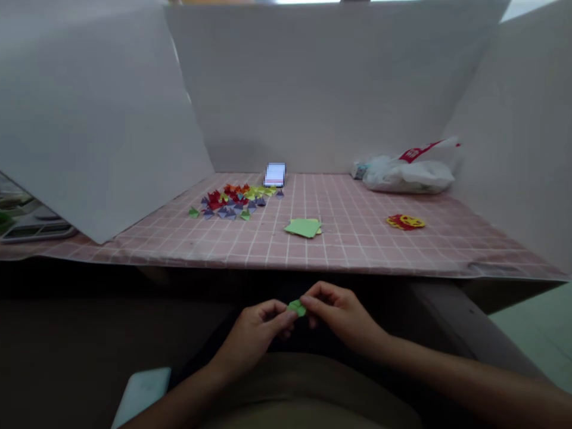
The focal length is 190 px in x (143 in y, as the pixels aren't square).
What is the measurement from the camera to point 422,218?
49.8 cm

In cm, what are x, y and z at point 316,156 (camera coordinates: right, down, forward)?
(13.9, -35.1, 86.2)

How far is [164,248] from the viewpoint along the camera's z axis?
40.6 cm

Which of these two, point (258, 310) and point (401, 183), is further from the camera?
point (401, 183)

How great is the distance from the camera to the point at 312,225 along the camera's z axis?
0.470m

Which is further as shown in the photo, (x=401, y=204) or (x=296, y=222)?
(x=401, y=204)

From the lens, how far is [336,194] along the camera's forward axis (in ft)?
2.155

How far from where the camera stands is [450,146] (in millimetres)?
578

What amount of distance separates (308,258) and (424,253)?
0.810 feet

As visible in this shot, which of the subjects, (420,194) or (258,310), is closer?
(258,310)

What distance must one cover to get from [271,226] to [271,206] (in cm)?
12.8

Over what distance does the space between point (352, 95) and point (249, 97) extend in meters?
0.462

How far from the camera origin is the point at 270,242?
1.367 ft

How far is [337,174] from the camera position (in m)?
0.834

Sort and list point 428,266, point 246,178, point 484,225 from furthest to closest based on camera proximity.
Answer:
point 246,178
point 484,225
point 428,266

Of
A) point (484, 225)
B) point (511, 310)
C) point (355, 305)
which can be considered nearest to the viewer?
point (355, 305)

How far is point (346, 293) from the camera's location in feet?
0.851

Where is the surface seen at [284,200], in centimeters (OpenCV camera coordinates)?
(-0.3, -5.8, 60.9)

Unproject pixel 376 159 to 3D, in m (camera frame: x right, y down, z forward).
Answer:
(0.363, -0.289, 0.751)

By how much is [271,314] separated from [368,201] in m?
0.505

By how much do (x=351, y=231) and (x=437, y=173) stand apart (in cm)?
37.8

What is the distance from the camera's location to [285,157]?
864 mm

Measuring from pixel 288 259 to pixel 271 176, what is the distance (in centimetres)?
49.8
